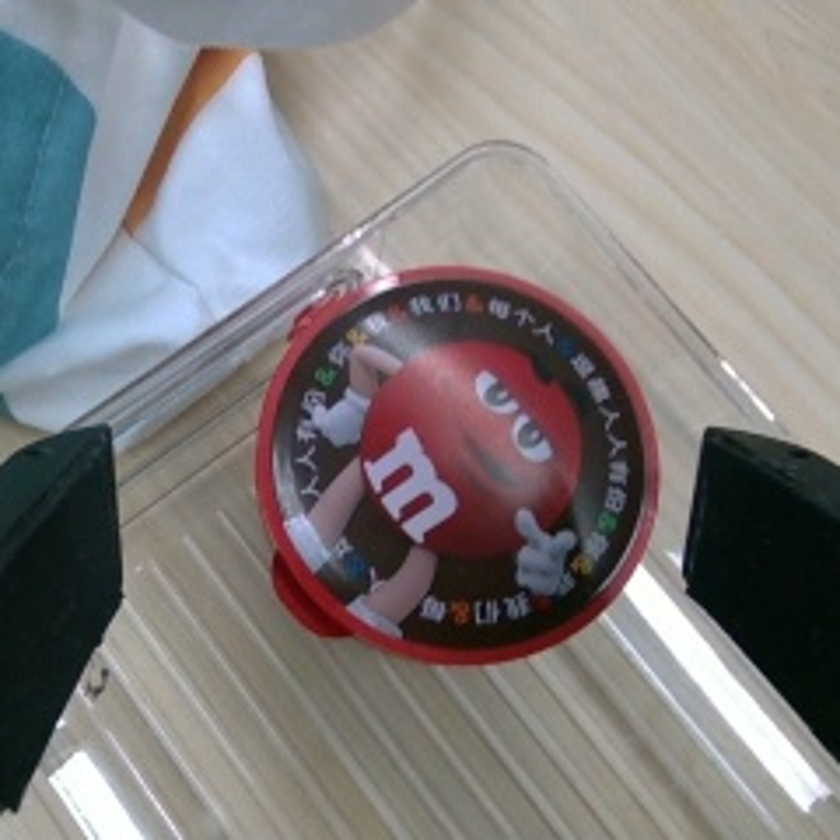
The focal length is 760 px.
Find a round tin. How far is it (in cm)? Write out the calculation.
Position in the image: (456, 435)
Edge pixels: (260, 465), (656, 465)
Size in the image = 656 - 260 = 396 px
Real size ~ 6.1 cm
Depth = focal length * real size / size in the image = 760 * 6.1 / 396 = 11.7 cm
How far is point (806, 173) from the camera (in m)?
0.228
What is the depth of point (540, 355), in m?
0.120
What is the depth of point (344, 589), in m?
0.111
